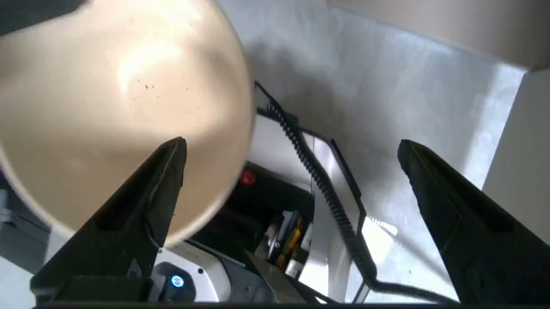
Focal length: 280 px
What's the range from the camera to pixel <445, 24>?
[A] 21 inches [B] 44 inches
[A]
What's the range from the camera to pixel <375, 218>?
[A] 18 inches [B] 28 inches
[B]
What's the range from the camera to pixel <431, 285>?
[A] 27 inches [B] 13 inches
[A]
What's the range from the camera to pixel <460, 74>?
[A] 25 inches [B] 9 inches [C] 15 inches
[A]
What's the range from the camera to pixel <402, 112>?
[A] 26 inches [B] 135 inches [C] 45 inches [D] 78 inches
[A]
What's the range from the camera to pixel <529, 27>?
[A] 19 inches [B] 75 inches [C] 148 inches [D] 38 inches
[A]
how far away is pixel <388, 87> from pixel <529, 27>
[A] 14 inches [B] 20 inches [C] 10 inches
[C]
How far from the camera would you say pixel <388, 87> is?
[A] 26 inches [B] 15 inches
[A]
